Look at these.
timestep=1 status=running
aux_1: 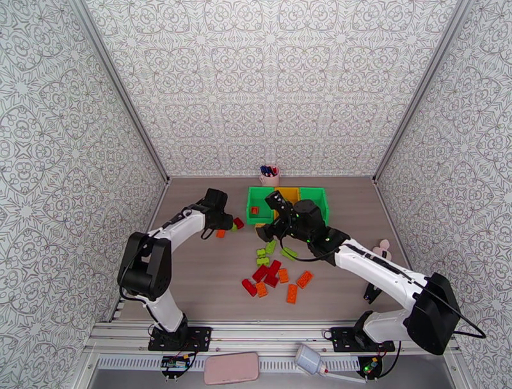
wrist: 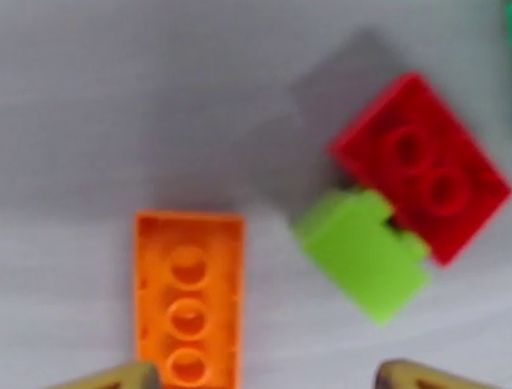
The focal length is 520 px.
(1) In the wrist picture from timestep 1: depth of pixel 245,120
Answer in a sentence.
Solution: I'd estimate 157 mm.
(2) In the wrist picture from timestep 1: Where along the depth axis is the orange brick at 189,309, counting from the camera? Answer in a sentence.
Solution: It's roughly 152 mm from the lens.
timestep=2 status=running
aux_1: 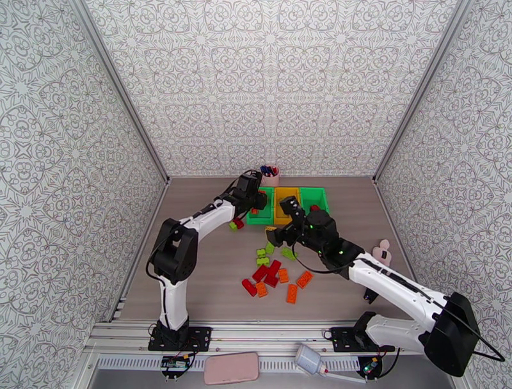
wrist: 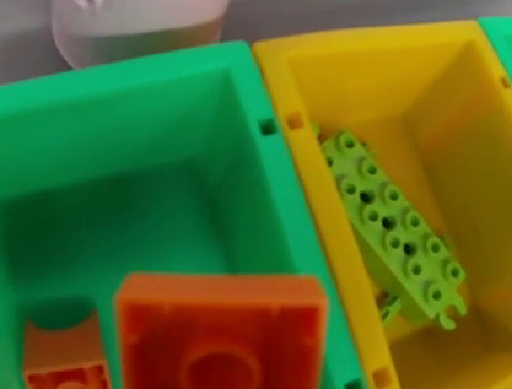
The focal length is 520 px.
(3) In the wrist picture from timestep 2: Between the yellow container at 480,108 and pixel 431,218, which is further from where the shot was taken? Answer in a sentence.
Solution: The more distant is pixel 431,218.
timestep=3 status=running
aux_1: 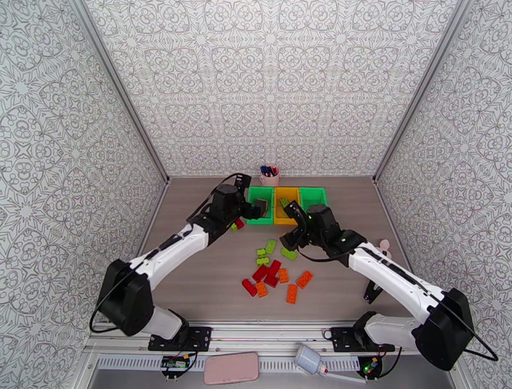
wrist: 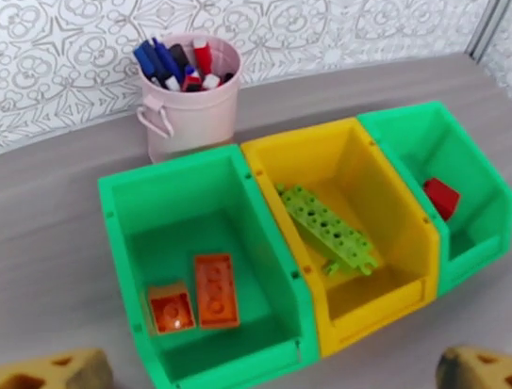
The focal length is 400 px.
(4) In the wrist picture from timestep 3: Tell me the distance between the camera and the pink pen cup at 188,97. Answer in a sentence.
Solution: I'd estimate 305 mm.
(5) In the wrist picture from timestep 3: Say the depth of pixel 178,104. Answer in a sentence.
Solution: It's roughly 312 mm from the lens.
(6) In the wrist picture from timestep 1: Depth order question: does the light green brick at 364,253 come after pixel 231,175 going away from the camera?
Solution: No.
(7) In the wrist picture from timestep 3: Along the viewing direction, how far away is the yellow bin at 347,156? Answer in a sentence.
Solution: The depth is 378 mm.
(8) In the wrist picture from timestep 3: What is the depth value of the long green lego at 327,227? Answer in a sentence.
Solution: That's 357 mm.
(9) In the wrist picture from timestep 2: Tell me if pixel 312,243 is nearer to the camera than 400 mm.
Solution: Yes.
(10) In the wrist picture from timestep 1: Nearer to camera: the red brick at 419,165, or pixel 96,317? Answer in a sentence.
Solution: The red brick at 419,165 is nearer the lens.
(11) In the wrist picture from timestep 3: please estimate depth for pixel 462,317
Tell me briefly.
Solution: Around 339 mm.
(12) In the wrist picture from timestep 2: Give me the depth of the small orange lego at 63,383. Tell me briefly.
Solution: Somewhere near 169 mm.
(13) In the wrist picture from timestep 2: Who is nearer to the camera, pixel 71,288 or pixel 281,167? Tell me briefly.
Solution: Pixel 281,167, I think.
